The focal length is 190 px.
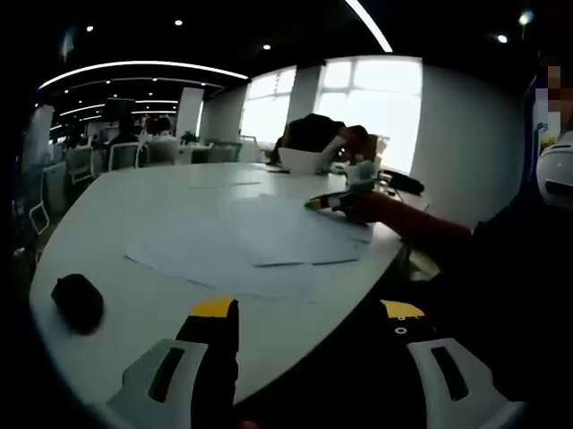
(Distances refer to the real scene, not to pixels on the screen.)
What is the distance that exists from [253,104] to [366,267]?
483.0 cm

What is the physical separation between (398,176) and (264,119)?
342.3cm

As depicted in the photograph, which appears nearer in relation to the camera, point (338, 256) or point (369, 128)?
point (338, 256)

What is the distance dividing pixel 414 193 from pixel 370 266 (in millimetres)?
1434

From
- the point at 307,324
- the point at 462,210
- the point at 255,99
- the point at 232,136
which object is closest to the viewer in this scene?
the point at 307,324

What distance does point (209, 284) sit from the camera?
191 mm

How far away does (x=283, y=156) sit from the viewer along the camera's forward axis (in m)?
1.31

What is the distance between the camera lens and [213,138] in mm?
5418

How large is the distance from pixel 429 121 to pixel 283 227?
7.928 ft

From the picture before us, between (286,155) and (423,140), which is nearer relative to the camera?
(286,155)

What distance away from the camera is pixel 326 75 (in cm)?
264.8

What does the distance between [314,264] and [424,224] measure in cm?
27.3

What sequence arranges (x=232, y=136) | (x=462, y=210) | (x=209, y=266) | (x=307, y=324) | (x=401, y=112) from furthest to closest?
(x=232, y=136) > (x=401, y=112) > (x=462, y=210) > (x=209, y=266) > (x=307, y=324)

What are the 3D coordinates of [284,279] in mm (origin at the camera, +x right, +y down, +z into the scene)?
(-22, 82, 231)

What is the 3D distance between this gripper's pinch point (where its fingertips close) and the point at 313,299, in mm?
93

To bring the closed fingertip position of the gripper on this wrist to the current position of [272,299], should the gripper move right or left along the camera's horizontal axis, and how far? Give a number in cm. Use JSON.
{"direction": "left", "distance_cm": 3.0}

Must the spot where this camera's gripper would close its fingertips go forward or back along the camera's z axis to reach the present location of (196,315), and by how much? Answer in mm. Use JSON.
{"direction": "back", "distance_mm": 43}

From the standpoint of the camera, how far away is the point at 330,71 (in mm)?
2575

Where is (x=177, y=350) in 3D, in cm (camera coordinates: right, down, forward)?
(-5.7, 6.3, 5.5)

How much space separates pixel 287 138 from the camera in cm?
145.4

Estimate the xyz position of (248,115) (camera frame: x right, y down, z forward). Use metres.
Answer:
(-1.336, -2.495, 4.148)

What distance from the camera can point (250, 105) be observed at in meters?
4.07

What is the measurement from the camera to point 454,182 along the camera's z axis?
166.1 cm

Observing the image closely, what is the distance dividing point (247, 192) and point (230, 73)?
450.4 centimetres

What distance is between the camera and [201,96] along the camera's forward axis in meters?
4.39

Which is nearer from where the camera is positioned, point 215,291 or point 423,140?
point 215,291

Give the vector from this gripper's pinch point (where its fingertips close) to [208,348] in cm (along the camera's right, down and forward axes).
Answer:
(-3.8, 0.8, -6.5)
